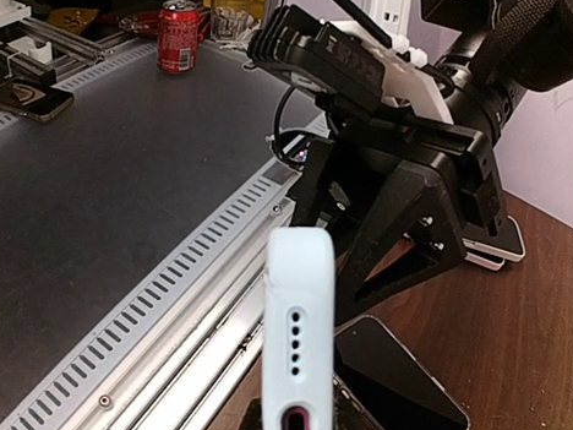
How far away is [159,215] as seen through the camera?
0.433 meters

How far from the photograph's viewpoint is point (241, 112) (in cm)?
59.8

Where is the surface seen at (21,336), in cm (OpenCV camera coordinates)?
(-23.2, 10.8, 30.4)

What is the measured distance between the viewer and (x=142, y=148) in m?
0.502

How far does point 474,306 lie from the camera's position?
1.389ft

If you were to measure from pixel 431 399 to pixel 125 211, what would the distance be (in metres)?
0.359

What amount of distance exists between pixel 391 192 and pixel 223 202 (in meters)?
0.315

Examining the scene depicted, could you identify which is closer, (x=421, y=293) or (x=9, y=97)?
(x=421, y=293)

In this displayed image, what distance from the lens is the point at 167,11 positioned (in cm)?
57.3

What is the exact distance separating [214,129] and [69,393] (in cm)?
38.8

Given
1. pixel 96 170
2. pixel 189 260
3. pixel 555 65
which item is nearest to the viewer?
pixel 555 65

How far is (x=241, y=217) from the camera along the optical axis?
1.493 feet

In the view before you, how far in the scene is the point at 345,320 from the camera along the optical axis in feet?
0.628

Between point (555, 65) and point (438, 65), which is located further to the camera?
point (438, 65)

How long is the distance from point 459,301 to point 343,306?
296 mm

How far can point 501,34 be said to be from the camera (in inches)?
6.72

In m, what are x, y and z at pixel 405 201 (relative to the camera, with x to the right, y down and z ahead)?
(0.049, -0.005, 0.166)

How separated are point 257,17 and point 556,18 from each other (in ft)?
2.509

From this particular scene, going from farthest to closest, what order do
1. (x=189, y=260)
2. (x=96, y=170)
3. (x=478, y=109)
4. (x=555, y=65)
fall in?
(x=96, y=170), (x=189, y=260), (x=478, y=109), (x=555, y=65)

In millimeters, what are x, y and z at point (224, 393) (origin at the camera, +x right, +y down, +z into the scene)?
(-51, 146, 317)

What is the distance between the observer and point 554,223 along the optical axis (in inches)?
22.07

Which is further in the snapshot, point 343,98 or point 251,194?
point 251,194

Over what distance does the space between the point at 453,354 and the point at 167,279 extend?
0.949 feet
